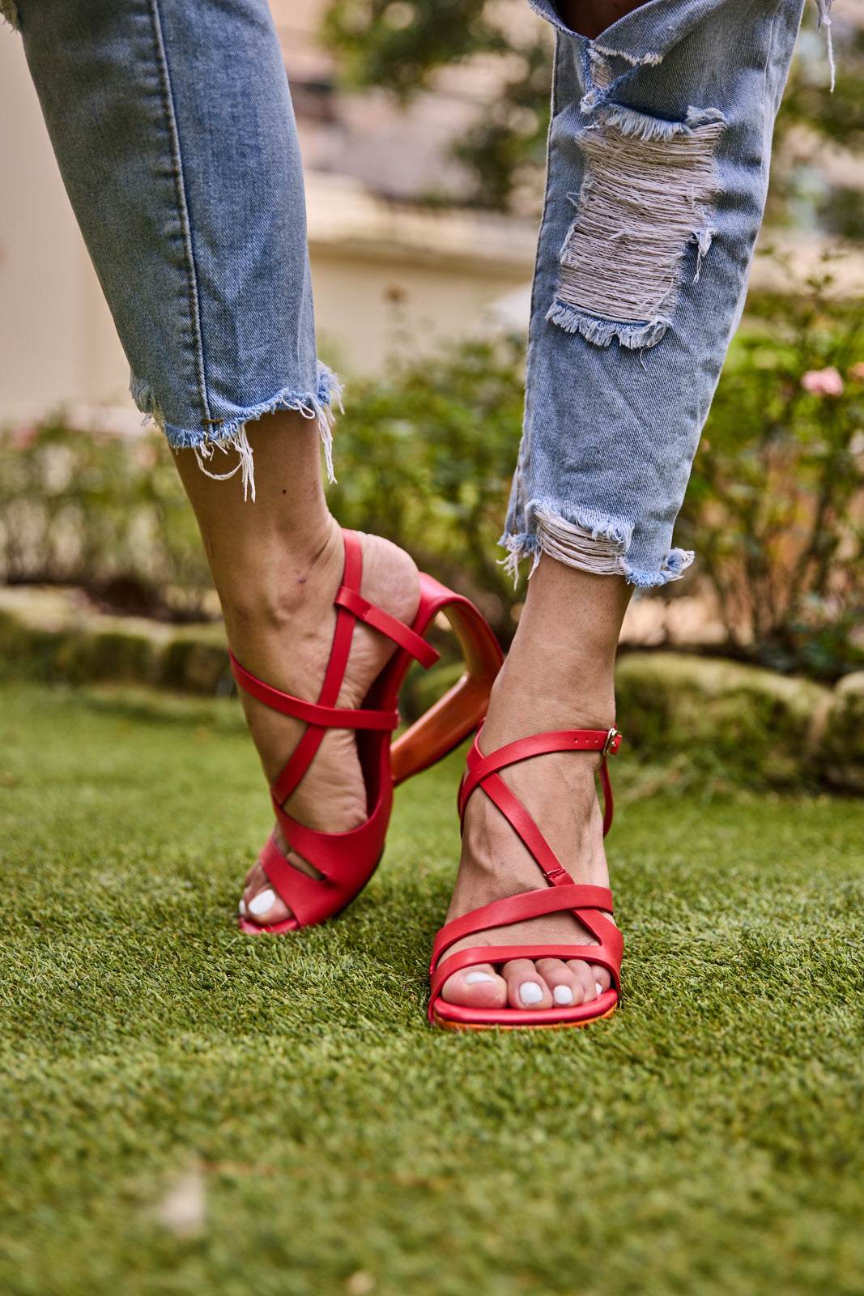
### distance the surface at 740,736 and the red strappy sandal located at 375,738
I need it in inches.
approximately 17.1 in

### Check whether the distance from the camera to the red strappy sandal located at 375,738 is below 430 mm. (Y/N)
N

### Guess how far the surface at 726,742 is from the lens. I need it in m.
approximately 1.054 m

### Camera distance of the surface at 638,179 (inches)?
approximately 24.2 in

